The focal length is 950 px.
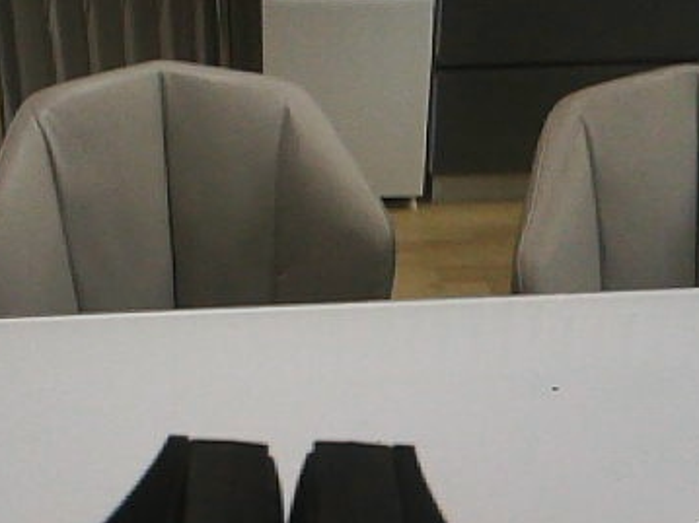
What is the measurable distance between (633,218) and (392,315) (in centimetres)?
38.2

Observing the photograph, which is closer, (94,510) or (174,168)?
(94,510)

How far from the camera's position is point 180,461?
0.355 ft

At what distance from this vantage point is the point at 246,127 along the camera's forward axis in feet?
3.785

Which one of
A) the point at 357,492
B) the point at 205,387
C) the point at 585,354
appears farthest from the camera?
the point at 585,354

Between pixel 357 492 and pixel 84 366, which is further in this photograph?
pixel 84 366

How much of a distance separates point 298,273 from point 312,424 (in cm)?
44.7

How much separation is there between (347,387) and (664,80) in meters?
0.620

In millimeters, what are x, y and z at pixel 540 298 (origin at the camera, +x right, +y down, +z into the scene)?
(183, 36, 933)

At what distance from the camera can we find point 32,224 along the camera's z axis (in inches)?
41.76

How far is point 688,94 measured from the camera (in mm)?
1150

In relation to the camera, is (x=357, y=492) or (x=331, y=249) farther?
(x=331, y=249)

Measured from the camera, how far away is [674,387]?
778mm

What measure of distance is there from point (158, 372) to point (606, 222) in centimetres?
57.6

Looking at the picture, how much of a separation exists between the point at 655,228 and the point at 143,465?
0.711 meters

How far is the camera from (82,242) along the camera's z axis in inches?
43.96

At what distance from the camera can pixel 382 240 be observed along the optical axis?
110.1 centimetres

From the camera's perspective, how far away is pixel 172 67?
1187 millimetres

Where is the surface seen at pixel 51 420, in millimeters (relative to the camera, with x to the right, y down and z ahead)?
(-226, 121, 709)

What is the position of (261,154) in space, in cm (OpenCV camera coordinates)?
(-10.6, -12.9, 115.2)

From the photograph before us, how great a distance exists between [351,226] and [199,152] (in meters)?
0.213

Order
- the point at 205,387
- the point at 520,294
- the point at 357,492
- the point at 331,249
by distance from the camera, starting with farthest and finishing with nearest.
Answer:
the point at 331,249 → the point at 520,294 → the point at 205,387 → the point at 357,492

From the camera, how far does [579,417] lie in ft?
2.396
